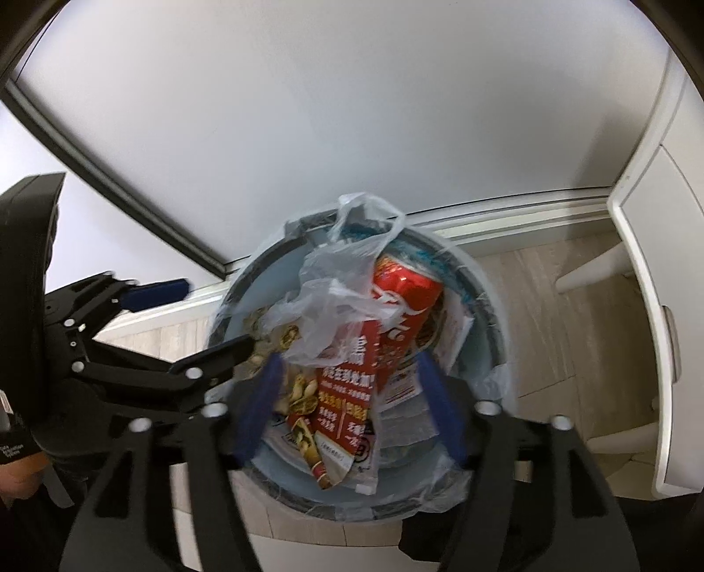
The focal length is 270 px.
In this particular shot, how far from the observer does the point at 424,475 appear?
16.0cm

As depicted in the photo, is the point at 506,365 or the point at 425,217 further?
the point at 425,217

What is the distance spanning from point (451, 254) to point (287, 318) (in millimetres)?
143

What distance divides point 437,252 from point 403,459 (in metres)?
0.194

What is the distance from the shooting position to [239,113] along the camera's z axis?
0.235 meters

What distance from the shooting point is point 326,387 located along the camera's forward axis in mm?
226

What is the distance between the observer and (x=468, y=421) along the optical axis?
6.8 centimetres

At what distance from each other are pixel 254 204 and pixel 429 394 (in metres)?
0.380

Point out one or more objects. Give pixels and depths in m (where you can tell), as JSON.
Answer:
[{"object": "round grey-blue trash bin", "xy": [484, 291], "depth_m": 0.179}, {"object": "skirting board", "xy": [506, 211], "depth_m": 0.427}, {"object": "crumpled clear plastic bag", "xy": [335, 291]}, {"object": "red can", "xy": [405, 291], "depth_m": 0.198}, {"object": "red printed packet", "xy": [348, 383], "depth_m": 0.200}, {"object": "wood floor", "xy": [550, 317], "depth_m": 0.426}]

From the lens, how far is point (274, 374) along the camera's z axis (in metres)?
0.099

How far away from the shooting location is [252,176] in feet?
1.082

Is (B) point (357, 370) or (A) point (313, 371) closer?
(B) point (357, 370)

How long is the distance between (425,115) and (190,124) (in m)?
0.279

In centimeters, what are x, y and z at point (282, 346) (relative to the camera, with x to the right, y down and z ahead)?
(-6.3, 5.2, 24.7)

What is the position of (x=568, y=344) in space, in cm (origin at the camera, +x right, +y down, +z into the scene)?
(43.5, 10.6, 39.7)

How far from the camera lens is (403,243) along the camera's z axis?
0.696ft

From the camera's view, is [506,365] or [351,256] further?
[351,256]

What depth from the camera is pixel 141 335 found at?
0.718 metres
